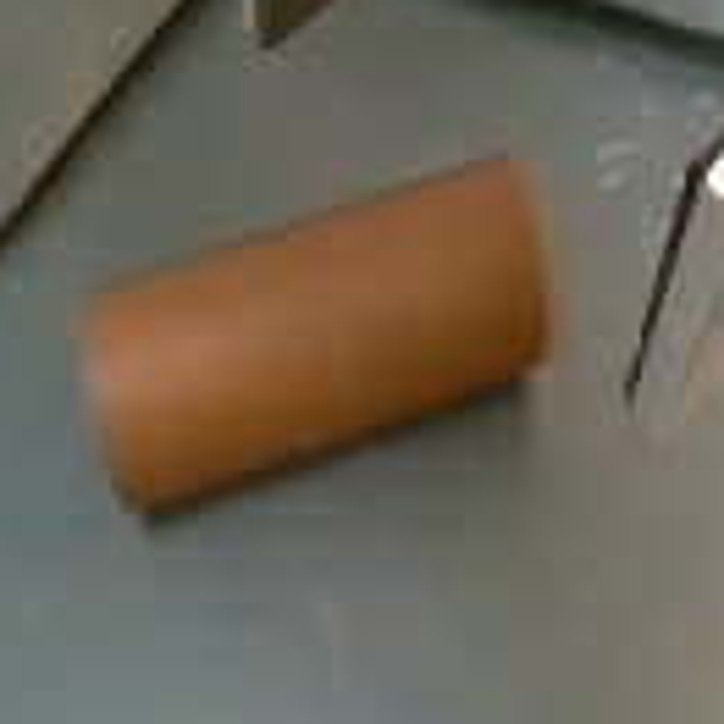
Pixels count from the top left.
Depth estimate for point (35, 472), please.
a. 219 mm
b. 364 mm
a. 219 mm

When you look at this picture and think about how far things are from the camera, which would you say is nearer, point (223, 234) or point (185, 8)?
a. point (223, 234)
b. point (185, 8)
a. point (223, 234)

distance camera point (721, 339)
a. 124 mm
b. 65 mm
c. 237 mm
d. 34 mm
a. 124 mm

